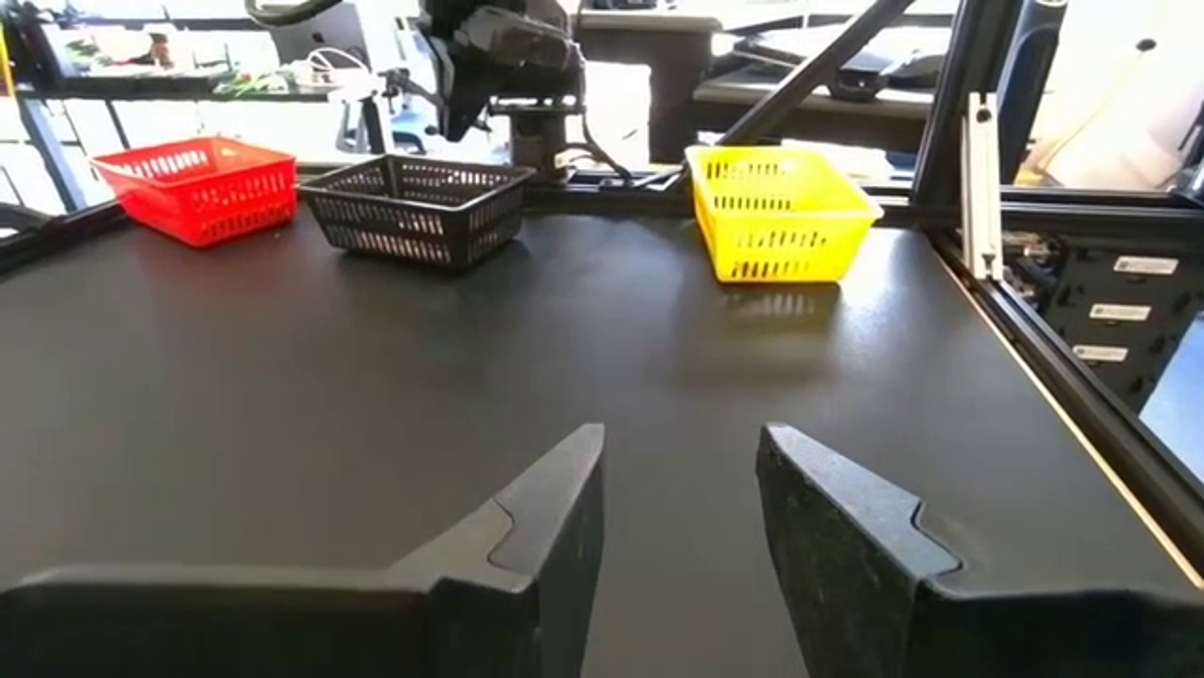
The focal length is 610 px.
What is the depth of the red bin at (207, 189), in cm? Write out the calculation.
Actual size ≈ 14.9 cm
Edge pixels: (123, 206), (294, 176)
Size in pixels = √((294 − 123)² + (206 − 176)²) = 174 px
Depth = focal length × actual size ÷ size in pixels = 610 × 14.9 ÷ 174 = 52.2 cm
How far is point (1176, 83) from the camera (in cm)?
234.2
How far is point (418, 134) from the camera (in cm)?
238.8
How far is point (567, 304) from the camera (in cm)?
41.4
